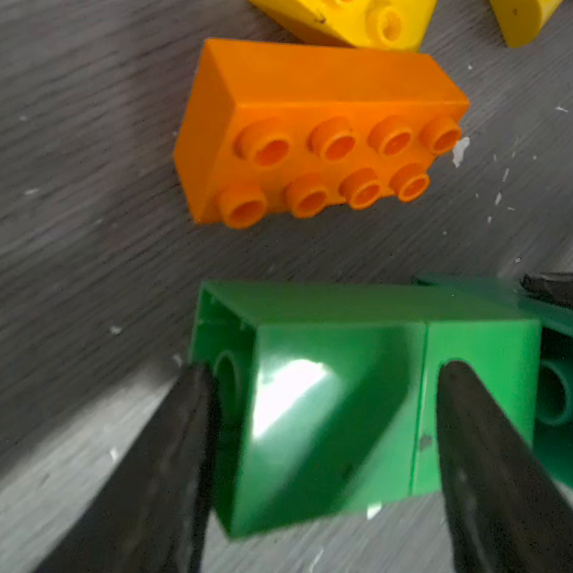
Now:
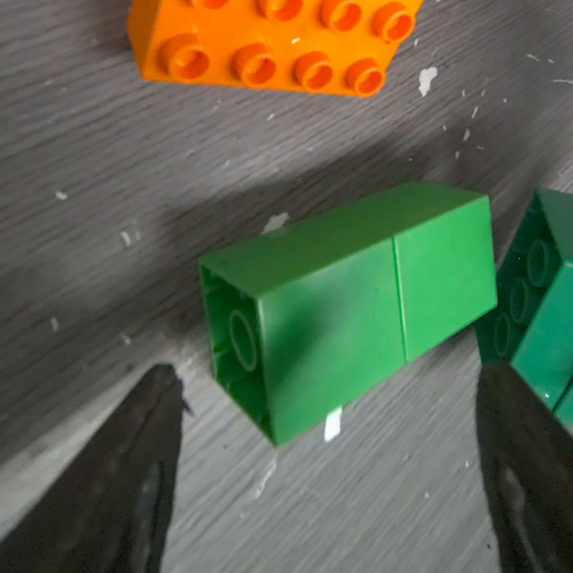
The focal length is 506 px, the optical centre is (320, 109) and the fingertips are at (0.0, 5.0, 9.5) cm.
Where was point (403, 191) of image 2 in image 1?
[442, 288]
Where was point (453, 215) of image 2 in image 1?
[496, 325]
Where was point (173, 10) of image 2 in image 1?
[228, 168]
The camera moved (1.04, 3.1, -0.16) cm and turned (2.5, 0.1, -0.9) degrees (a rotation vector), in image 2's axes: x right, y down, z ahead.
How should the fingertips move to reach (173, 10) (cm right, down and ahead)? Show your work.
In image 1: (228, 168)
Lens distortion: small
Without the rotation = (228, 168) rotated by (-2.5, -0.1, 0.9) degrees = (225, 189)
Disparity in y = 189 − 10 = 179 px
Pixels from centre = 189 − 109 = 80 px
Depth = (focal length × move down − pixels from centre × move ahead) / disparity = (506 × 3.1 − 80 × (-0.16)) / 179 = (1568.6 − (-12.8)) / 179 = 1581.4 / 179 = 8.8 cm
Right of the camera = (x − centre x) × depth / focal length = (173 − 320) × 8.8 / 506 = -2.6 cm
Down from the camera = (y − centre y) × depth / focal length = (10 − 109) × 8.8 / 506 = -1.7 cm
Offset = (right, down, depth) − fingertips = (-2.6, -1.7, 8.8) − (0.0, 5.0, 9.5) = (-2.6, -6.7, -0.7) cm
Would the fingertips close on that exact spot? no
